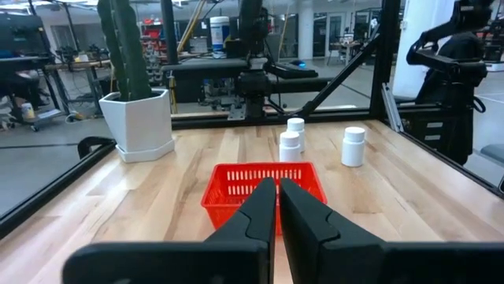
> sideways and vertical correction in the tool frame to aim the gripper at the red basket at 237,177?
38mm left / 131mm down
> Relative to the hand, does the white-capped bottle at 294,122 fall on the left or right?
right
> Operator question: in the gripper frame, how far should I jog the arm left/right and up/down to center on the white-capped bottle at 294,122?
74mm right / 85mm down
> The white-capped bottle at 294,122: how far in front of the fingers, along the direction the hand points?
427mm
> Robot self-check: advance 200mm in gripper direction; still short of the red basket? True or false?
true
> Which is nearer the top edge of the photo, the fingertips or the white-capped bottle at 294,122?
the white-capped bottle at 294,122
